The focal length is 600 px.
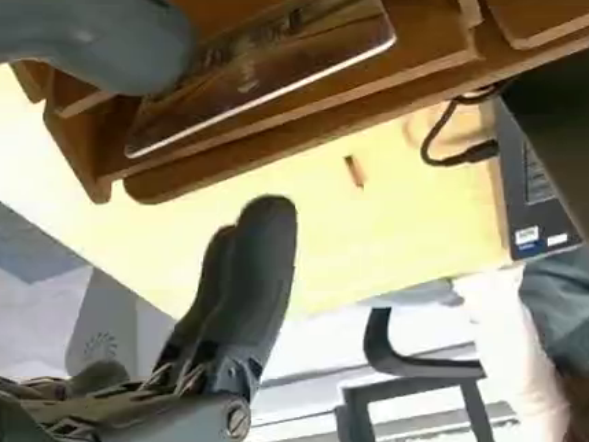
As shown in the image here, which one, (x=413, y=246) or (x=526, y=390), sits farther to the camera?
(x=526, y=390)

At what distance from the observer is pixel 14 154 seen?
0.337 m

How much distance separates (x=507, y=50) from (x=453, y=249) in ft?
1.383

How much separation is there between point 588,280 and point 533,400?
17.4 cm

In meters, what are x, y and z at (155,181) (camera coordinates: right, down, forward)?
(-0.040, -0.011, 0.168)

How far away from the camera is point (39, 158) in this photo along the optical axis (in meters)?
0.345

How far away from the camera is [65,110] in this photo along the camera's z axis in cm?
15.1

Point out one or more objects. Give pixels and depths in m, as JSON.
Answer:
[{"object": "card", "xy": [262, 58], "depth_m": 0.126}]

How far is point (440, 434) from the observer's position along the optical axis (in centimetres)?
364.7

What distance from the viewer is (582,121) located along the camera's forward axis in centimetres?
29.9

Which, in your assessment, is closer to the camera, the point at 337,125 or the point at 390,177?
the point at 337,125

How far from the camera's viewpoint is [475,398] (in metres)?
3.658

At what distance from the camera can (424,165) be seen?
17.08 inches

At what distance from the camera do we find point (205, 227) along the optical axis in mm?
448

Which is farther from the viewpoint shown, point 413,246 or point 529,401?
point 529,401

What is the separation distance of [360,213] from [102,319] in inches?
40.63

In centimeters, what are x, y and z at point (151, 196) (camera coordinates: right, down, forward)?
(-4.1, -0.7, 16.7)

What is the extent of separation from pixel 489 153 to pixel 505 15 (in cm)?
27.3
